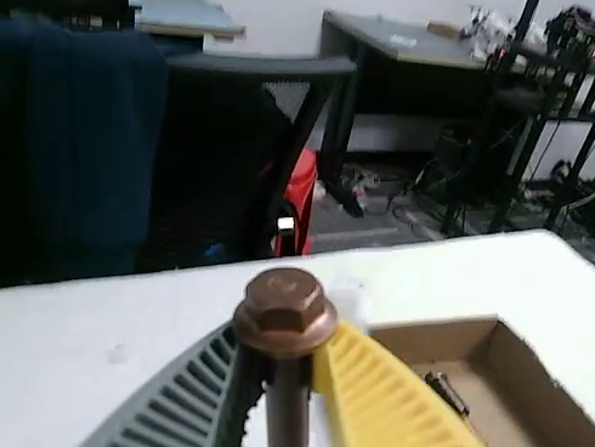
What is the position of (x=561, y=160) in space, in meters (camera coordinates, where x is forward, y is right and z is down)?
(2.665, 1.278, -0.302)

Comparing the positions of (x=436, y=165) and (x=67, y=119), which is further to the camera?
(x=436, y=165)

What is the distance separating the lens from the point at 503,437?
1.306ft

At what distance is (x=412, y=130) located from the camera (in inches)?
94.21

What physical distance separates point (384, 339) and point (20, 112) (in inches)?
12.85

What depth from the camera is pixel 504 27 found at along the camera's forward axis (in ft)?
6.873

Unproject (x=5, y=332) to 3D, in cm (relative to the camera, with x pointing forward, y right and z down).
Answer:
(37.8, -19.9, 7.4)

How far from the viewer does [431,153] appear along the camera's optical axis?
2.502 m

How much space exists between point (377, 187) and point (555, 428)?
1.838 m

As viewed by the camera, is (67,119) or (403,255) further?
(403,255)

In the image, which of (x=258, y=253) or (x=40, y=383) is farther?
(x=258, y=253)

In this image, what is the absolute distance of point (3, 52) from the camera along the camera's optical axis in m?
0.401

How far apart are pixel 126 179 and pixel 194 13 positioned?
1.141 meters

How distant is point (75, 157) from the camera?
1.421 feet

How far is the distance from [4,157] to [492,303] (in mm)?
462

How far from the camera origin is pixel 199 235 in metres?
0.672

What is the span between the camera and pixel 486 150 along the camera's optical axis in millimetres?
2179

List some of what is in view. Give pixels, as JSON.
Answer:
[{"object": "tip-down hex bolt", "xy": [287, 413]}]
